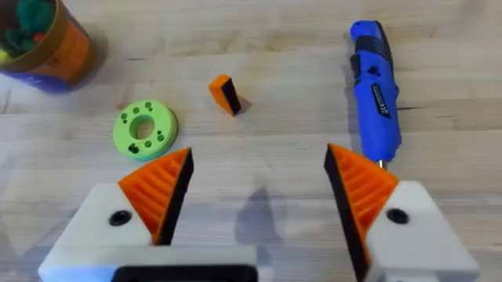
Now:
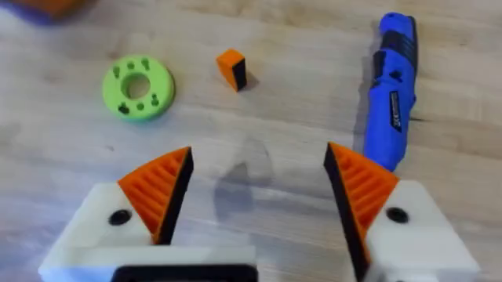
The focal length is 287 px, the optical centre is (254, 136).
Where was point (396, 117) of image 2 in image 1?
[382, 106]
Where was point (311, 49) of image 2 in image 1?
[294, 67]
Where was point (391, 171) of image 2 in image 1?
[391, 159]
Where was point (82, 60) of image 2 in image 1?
[94, 115]
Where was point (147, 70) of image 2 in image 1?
[151, 111]
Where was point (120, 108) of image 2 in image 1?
[130, 148]
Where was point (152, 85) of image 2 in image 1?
[156, 123]
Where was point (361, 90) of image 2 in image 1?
[347, 93]
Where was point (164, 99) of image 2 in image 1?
[168, 134]
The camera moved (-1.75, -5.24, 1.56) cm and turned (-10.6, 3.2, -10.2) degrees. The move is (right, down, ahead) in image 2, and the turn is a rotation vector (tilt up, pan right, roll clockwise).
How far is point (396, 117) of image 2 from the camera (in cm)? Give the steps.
Match in image 1: (382, 106)
Lens distortion: small
Without the rotation = (382, 106) rotated by (10.6, -3.2, 10.2) degrees = (375, 75)
Shift in y = 75 − 117 = -42 px
Pixels from centre = 75 − 136 = -61 px
Depth = (focal length × move down − pixels from centre × move ahead) ÷ shift = (287 × (-5.24) − (-61) × 1.56) ÷ (-42) = (-1503.88 − (-95.16)) ÷ (-42) = -1408.72 ÷ (-42) = 33.5 cm
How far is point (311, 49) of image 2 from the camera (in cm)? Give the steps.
Match in image 1: (294, 67)
Lens distortion: small
Without the rotation = (294, 67) rotated by (10.6, -3.2, 10.2) degrees = (297, 16)
Shift in y = 16 − 49 = -33 px
Pixels from centre = 16 − 136 = -120 px
Depth = (focal length × move down − pixels from centre × move ahead) ÷ shift = (287 × (-5.24) − (-120) × 1.56) ÷ (-33) = (-1503.88 − (-187.2)) ÷ (-33) = -1316.68 ÷ (-33) = 39.9 cm
